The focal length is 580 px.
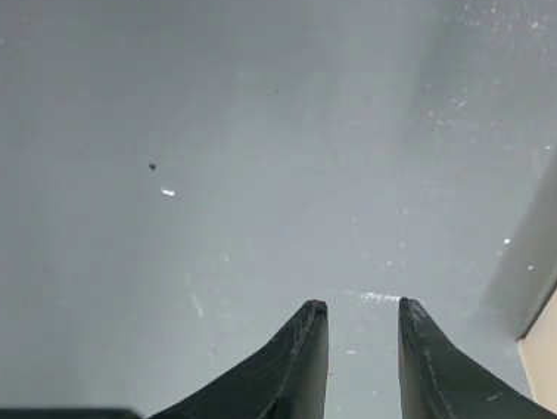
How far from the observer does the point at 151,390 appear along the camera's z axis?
0.951 ft

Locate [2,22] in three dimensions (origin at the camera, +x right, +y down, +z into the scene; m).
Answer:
(-0.074, -0.050, 0.169)

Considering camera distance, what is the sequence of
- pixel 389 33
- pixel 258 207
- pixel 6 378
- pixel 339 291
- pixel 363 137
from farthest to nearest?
pixel 6 378 > pixel 339 291 > pixel 258 207 > pixel 363 137 > pixel 389 33

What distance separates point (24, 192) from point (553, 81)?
0.589ft

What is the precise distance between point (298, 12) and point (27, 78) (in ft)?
0.269

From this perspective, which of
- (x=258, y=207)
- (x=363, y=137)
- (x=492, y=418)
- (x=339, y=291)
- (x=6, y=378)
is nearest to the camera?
(x=492, y=418)

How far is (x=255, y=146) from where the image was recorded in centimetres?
19.4

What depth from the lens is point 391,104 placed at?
18.1 cm

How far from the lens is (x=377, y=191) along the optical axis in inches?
8.05

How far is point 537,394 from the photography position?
23.9 cm

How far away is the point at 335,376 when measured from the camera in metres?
0.282

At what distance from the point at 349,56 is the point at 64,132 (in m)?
0.093

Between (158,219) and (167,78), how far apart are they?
5.7 centimetres

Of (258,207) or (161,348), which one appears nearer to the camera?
(258,207)

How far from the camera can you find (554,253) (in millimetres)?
223

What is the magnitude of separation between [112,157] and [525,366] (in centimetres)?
19.9

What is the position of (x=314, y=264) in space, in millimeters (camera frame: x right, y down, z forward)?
(15, 22, 230)

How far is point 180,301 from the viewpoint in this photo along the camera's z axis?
0.246 metres

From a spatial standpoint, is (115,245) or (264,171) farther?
(115,245)

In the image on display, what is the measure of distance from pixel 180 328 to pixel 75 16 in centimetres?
13.8

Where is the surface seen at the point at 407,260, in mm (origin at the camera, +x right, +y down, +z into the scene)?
(52, 21, 227)

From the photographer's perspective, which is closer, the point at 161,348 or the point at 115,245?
the point at 115,245

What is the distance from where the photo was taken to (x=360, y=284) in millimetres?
237
